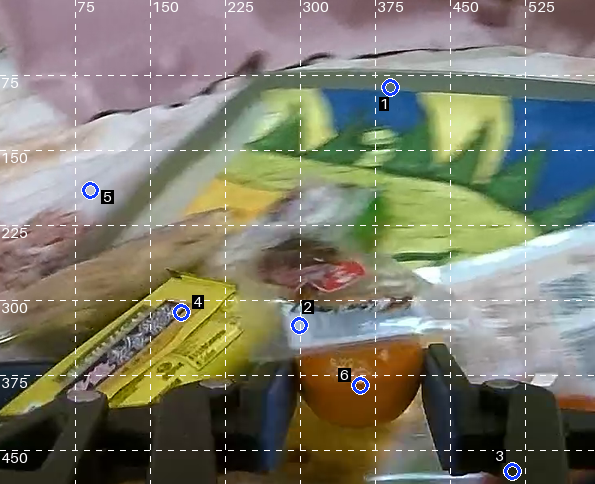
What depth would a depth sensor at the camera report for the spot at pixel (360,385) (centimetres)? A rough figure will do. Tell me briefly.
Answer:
Close to 12 cm.
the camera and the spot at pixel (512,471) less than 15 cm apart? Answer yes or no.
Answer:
yes
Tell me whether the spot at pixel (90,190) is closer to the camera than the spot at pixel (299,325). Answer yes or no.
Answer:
no
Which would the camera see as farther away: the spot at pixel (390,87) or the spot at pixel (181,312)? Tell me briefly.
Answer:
The spot at pixel (390,87) is further away.
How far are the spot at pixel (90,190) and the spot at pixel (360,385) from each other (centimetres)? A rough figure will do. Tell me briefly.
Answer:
Roughly 27 cm.
